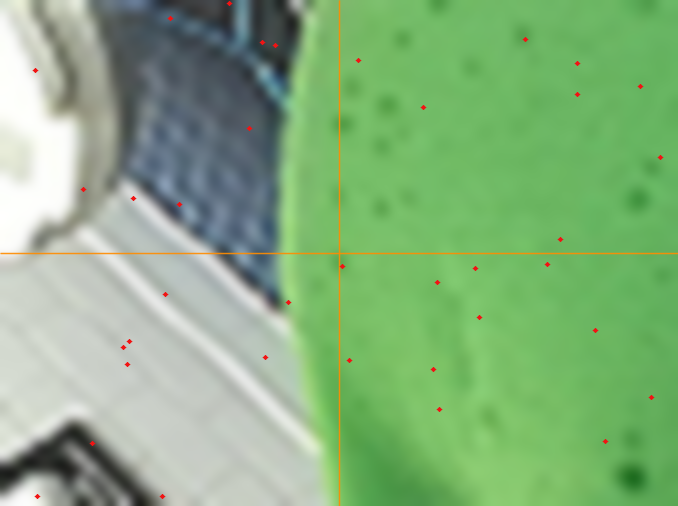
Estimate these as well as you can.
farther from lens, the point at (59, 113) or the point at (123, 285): The point at (123, 285).
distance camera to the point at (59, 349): 1.25 metres.
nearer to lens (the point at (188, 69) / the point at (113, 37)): The point at (113, 37).
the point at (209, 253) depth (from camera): 1.34 metres.
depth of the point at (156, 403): 1.21 metres.
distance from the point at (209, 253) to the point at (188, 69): 0.26 metres.
